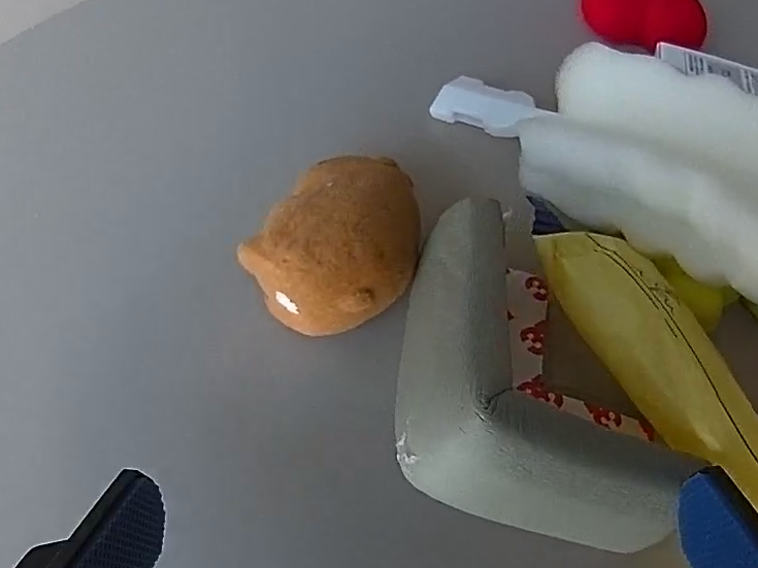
To drag the yellow wrapper at (614,294) toward the centre of the photo, which way should it be pulled, left or right? Return JSON.
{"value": "left"}
If a robot misplaced the yellow wrapper at (614,294) onto the brown plush toy at (332,257)'s location, which direction in the image fixes it, left or right? Return JSON.
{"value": "right"}
